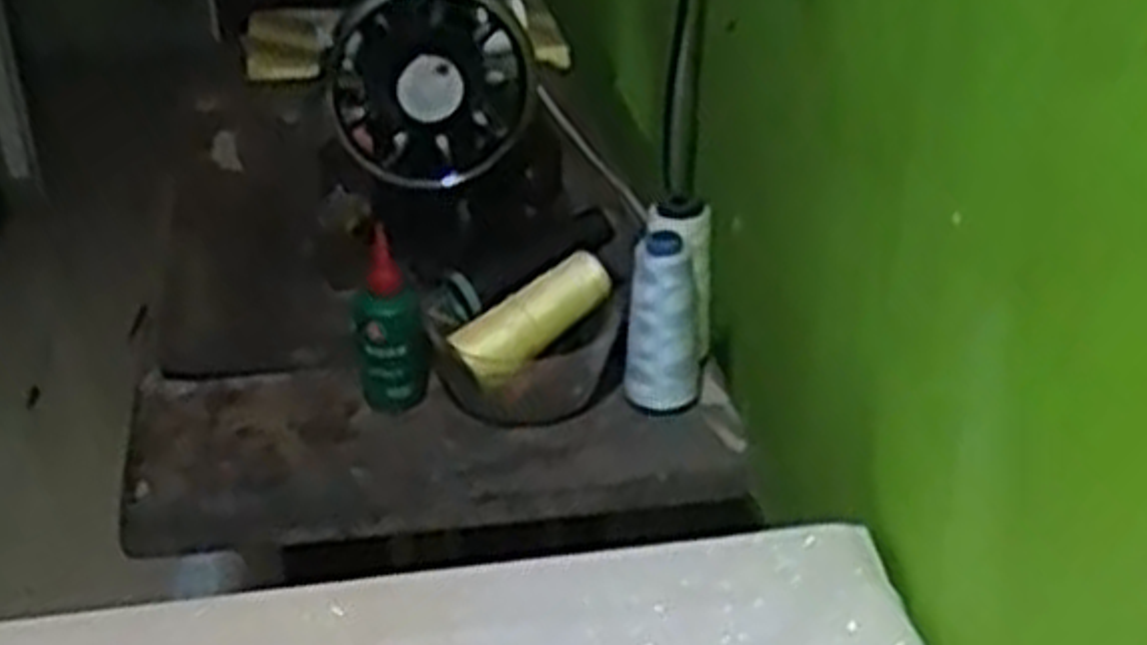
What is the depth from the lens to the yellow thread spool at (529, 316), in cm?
97.3
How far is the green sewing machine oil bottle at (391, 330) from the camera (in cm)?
97.1
